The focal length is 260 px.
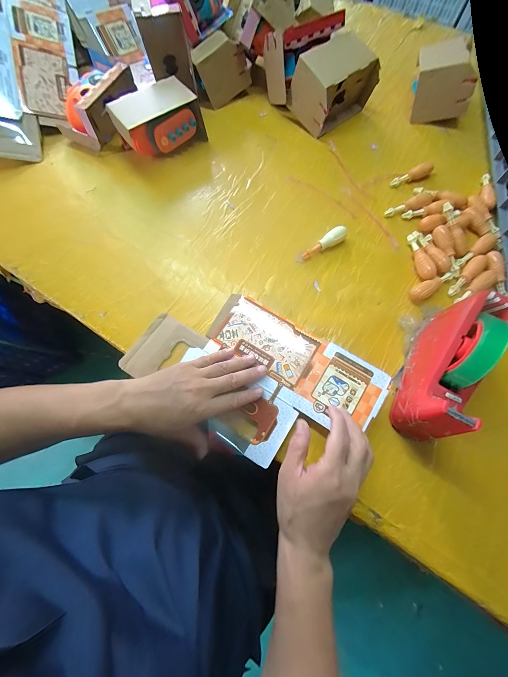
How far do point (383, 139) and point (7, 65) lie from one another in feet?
2.763

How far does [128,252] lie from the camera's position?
1.585ft

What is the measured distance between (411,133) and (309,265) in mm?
443

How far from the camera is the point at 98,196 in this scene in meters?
0.534

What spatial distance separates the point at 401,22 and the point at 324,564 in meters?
1.303

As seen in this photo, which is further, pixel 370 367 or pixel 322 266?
pixel 322 266

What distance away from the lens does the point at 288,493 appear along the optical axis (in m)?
0.281

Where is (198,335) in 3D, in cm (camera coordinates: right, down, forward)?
(-9.2, -0.5, 42.4)

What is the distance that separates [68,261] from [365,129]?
2.340 feet

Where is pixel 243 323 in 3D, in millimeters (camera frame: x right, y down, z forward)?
(-17, -23, 407)

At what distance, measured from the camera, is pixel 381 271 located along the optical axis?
0.469m

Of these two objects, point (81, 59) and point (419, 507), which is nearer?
point (419, 507)

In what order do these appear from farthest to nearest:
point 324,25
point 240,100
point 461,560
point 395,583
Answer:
point 395,583 → point 240,100 → point 324,25 → point 461,560

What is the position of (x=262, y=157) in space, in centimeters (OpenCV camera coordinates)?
(1.9, -40.0, 56.9)

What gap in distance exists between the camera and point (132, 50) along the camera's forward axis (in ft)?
2.257

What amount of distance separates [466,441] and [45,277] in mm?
737

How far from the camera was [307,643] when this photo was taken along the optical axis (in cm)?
23.7

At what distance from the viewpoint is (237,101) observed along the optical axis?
63.4 centimetres

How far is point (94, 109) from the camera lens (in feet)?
1.665

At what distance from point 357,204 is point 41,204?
2.125ft

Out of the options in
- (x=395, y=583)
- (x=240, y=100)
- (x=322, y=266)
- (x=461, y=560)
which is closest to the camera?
(x=461, y=560)

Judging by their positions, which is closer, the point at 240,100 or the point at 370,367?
the point at 370,367

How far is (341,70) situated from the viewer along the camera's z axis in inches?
19.90
